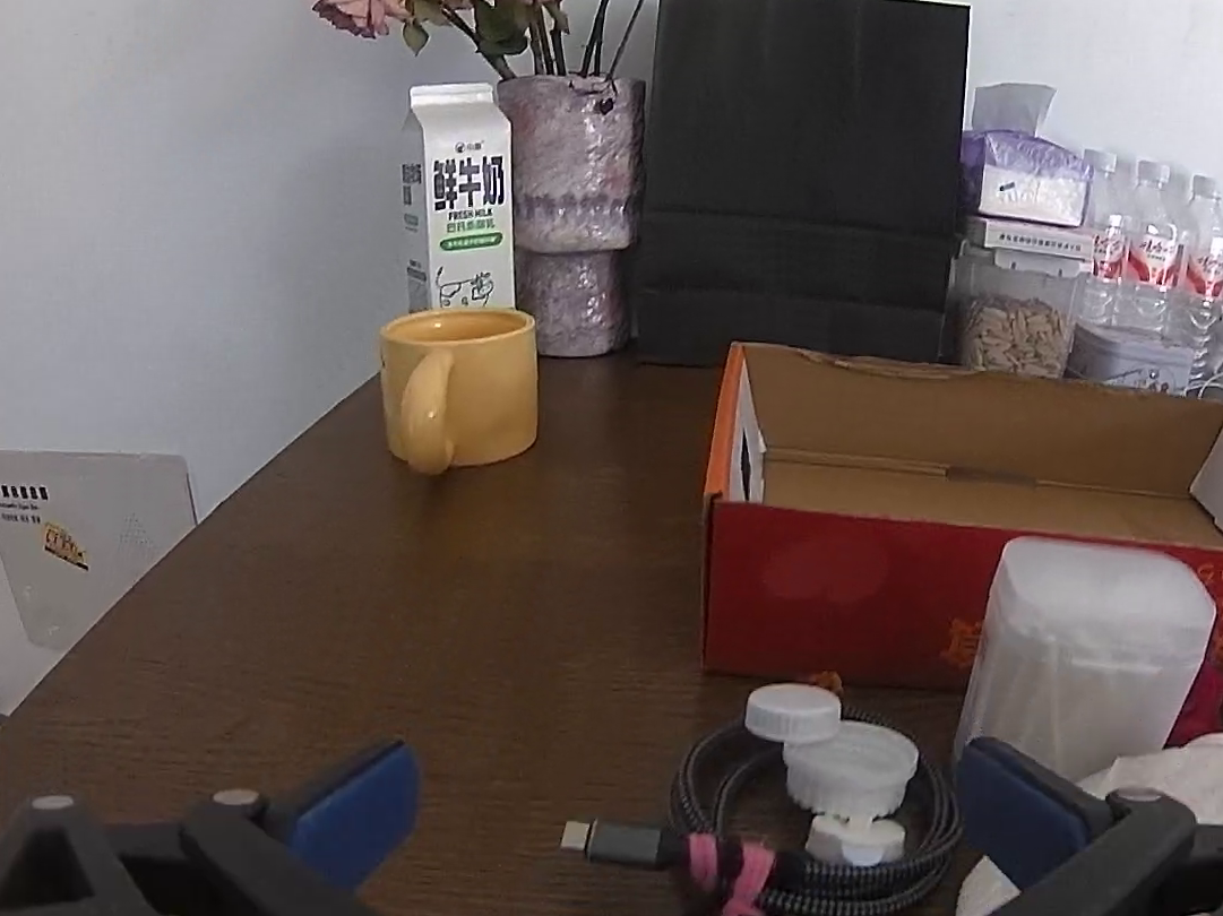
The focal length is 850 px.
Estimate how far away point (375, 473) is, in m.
0.471
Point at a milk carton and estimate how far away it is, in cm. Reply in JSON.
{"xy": [457, 137], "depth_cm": 57.1}
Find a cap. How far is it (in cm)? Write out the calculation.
Position in the image: (784, 714)
Edges: (745, 713), (841, 713)
Size in pixels = 841 - 745 = 96 px
Actual size ≈ 3.0 cm
Distance from the camera = focal length · actual size / size in pixels = 850 · 3.0 / 96 = 26.6 cm
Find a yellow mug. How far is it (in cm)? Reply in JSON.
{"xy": [457, 372], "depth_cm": 45.1}
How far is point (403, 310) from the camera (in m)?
0.796
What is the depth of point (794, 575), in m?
0.285
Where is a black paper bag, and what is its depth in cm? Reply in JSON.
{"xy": [803, 117], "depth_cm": 61.1}
